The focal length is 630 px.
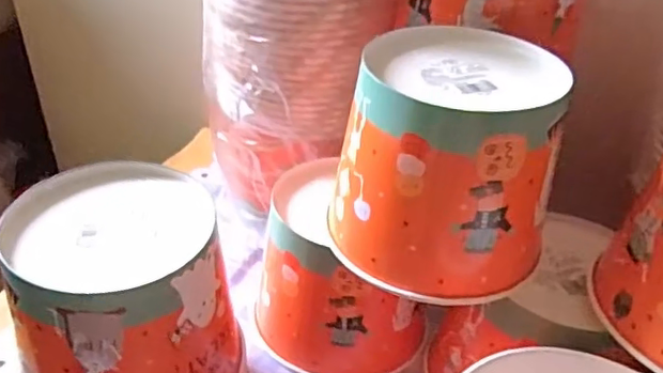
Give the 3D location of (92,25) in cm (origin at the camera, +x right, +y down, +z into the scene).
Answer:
(-43.5, -29.1, 113.8)

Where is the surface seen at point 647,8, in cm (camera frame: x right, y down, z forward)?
(39.3, -22.1, 83.4)

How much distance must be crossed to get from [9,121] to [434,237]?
0.873m

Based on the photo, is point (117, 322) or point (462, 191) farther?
point (462, 191)

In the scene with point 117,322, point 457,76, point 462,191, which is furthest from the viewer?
point 457,76

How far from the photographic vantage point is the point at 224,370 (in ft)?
1.412

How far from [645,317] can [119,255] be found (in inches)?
12.72

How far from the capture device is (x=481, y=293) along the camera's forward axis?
429mm

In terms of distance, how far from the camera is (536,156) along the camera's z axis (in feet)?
1.295

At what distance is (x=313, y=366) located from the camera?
0.526m

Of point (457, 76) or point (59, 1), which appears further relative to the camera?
point (59, 1)

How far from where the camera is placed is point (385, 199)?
16.12 inches

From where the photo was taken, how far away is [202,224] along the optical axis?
393 millimetres

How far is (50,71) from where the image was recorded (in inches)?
43.14

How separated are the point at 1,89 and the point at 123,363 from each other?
0.814 metres

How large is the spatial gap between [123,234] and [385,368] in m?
0.262

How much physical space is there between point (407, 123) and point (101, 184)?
0.213 m

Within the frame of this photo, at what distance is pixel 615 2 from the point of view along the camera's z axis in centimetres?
85.0

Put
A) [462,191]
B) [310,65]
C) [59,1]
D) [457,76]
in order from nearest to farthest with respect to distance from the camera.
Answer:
1. [462,191]
2. [457,76]
3. [310,65]
4. [59,1]

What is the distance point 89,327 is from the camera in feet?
1.124

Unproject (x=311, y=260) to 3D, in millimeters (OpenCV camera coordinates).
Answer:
(-16, 57, 482)

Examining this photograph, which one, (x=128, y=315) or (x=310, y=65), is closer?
(x=128, y=315)

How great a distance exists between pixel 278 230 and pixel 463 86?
18.3cm
